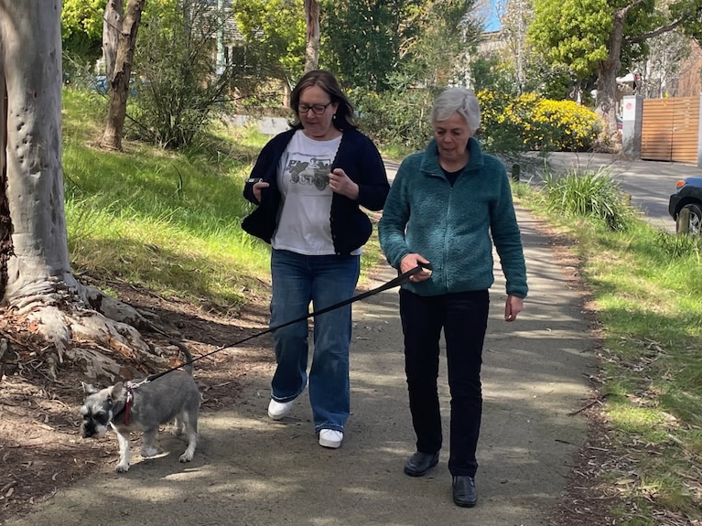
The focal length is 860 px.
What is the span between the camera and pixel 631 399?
5.93 meters

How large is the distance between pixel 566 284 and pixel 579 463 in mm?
5822

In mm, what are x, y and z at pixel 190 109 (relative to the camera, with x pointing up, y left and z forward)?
(2860, 2980, 16011)

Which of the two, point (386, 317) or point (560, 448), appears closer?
point (560, 448)

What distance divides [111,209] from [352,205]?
6.25 metres

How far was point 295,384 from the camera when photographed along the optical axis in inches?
193

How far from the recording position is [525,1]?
169 feet

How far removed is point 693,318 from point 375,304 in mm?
3098

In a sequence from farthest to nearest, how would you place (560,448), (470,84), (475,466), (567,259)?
(470,84), (567,259), (560,448), (475,466)

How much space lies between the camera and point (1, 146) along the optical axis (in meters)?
5.39

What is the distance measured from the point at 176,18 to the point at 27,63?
1121 cm

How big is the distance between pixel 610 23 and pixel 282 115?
964 inches

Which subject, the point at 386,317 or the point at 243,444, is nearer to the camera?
the point at 243,444

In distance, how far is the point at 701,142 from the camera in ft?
110

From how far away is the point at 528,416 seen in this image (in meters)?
5.47

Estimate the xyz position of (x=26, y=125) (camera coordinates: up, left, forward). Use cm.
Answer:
(87, 205, 543)

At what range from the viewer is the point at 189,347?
631cm

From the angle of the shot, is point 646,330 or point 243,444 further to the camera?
point 646,330

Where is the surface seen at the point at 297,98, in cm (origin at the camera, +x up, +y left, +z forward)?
(86, 28, 448)

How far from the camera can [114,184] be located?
1150 centimetres

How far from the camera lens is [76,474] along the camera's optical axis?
13.1 ft

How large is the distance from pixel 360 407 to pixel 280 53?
1312 cm

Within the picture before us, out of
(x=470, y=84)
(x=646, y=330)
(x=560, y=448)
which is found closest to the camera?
(x=560, y=448)
